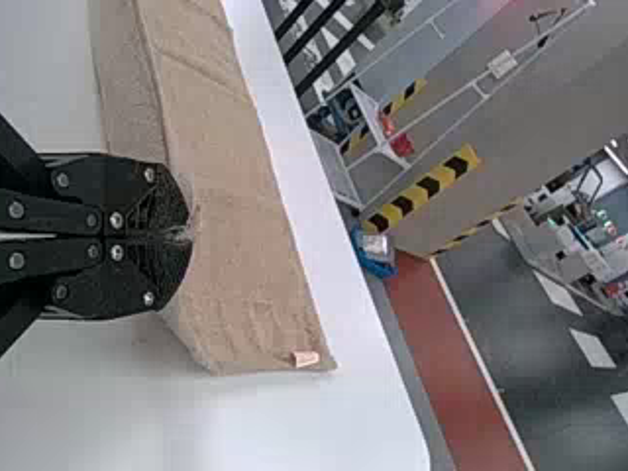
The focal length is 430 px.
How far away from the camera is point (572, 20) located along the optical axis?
6.155 ft

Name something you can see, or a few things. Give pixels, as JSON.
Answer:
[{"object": "narrow black bars", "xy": [38, 210]}]

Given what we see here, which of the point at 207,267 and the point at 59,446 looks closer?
the point at 59,446

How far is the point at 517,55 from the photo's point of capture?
2169mm

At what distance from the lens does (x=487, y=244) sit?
497.6cm

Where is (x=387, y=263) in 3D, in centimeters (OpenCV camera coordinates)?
(41.4, 15.9, 237.5)

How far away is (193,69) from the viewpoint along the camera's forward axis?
1.702 feet

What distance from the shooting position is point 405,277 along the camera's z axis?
2.70 metres

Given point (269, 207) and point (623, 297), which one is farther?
point (623, 297)

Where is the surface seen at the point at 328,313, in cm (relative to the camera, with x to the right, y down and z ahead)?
(1.7, 8.7, 47.8)

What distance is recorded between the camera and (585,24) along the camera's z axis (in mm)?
1936

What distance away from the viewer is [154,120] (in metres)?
0.42

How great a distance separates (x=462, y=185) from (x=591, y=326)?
6.63 metres

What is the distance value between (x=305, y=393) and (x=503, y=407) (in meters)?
2.81

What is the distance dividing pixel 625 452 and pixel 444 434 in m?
3.66

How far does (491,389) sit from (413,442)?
2.63 metres

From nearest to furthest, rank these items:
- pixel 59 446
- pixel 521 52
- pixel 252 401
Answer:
pixel 59 446 < pixel 252 401 < pixel 521 52

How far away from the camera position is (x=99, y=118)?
15.68 inches
